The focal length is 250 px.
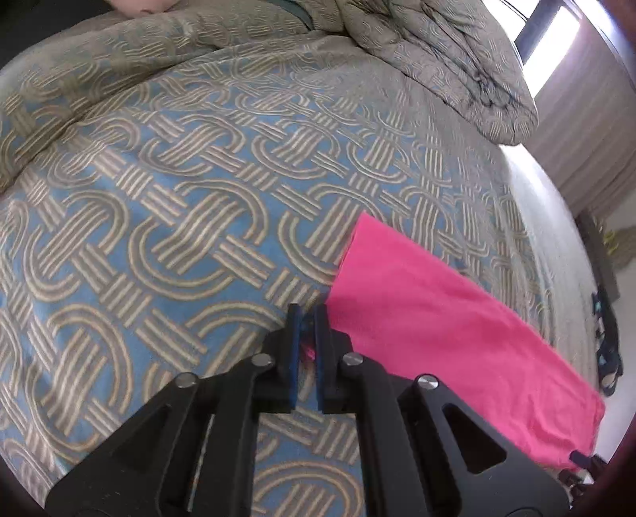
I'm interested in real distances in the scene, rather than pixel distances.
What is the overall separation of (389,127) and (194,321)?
0.928 feet

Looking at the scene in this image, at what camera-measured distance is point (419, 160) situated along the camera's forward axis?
239mm

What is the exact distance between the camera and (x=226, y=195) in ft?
0.46

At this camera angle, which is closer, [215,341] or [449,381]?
[215,341]

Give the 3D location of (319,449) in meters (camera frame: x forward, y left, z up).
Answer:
(0.092, -0.005, -0.096)

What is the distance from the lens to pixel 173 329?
0.323 ft

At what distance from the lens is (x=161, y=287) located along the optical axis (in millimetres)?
105

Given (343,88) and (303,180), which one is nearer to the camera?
(303,180)

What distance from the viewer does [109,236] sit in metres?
0.10

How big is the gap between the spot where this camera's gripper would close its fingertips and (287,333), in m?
0.03

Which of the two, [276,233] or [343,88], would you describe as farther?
[343,88]

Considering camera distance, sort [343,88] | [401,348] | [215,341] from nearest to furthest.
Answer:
1. [215,341]
2. [401,348]
3. [343,88]

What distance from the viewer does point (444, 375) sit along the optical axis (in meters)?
0.14

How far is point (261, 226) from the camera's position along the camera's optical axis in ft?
0.46

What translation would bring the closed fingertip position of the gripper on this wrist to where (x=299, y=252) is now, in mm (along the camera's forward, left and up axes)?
(9, 5, 36)

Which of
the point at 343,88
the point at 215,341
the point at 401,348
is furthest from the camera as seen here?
the point at 343,88

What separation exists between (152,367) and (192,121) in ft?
0.58

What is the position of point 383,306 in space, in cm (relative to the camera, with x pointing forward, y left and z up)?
(14.7, -4.7, -3.3)

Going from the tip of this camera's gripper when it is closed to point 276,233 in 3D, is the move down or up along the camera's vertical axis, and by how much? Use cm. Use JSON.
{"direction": "up", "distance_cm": 4.7}

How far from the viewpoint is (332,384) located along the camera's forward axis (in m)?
0.08

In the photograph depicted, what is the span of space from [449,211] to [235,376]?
22.7 centimetres

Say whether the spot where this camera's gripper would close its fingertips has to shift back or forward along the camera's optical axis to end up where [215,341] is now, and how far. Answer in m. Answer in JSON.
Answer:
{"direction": "back", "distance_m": 0.027}

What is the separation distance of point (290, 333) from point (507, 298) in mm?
227

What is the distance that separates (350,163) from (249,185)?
0.09 meters

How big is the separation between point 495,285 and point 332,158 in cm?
19.6

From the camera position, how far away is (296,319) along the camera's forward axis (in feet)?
0.36

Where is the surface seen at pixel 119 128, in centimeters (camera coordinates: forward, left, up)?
(13.5, 15.5, 10.3)
